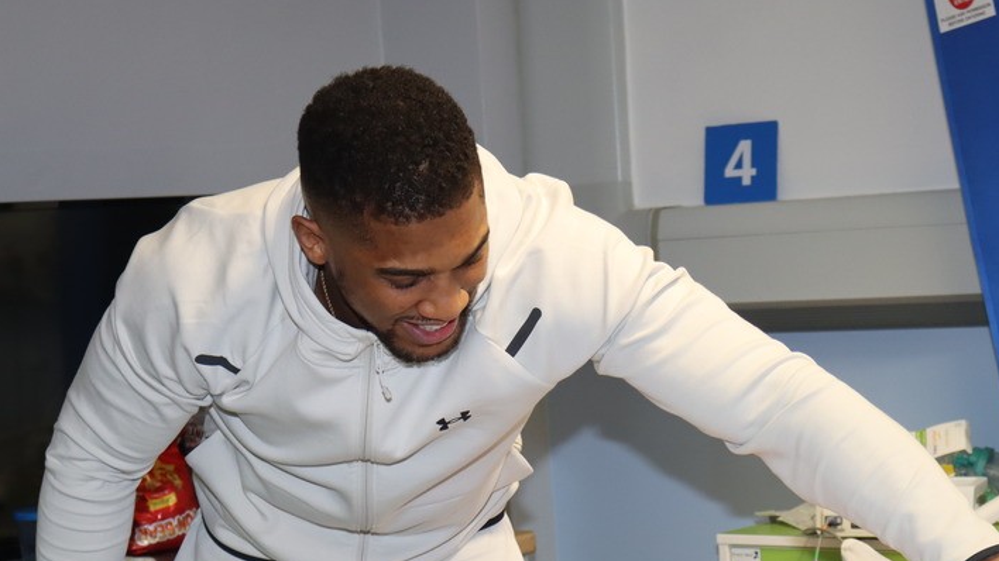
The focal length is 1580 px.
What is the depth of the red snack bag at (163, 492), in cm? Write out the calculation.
Edges: (175, 441), (157, 555)
Physical size ≈ 22.3 cm
Apparent size = √((175 − 157)² + (555 − 441)²) = 115 px
Distance = focal length × physical size / apparent size = 1580 × 22.3 / 115 = 306.4 cm
